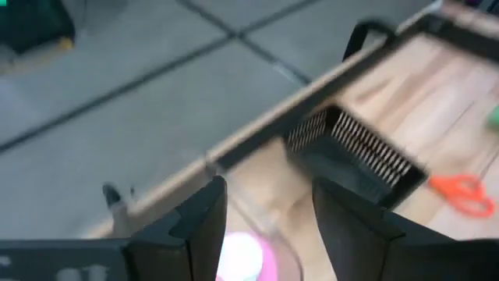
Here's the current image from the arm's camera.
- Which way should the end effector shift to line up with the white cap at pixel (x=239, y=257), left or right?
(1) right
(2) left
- 2
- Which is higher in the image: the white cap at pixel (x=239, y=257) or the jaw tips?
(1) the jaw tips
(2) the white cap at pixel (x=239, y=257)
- 1
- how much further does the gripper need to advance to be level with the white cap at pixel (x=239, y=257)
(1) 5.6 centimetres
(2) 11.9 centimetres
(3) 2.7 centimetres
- 2
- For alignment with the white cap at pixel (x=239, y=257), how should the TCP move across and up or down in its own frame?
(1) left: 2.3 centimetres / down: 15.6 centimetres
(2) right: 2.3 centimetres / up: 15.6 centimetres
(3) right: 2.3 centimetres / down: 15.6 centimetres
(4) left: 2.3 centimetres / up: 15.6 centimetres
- 1
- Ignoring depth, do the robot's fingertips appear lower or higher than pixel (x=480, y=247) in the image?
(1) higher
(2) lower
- 1
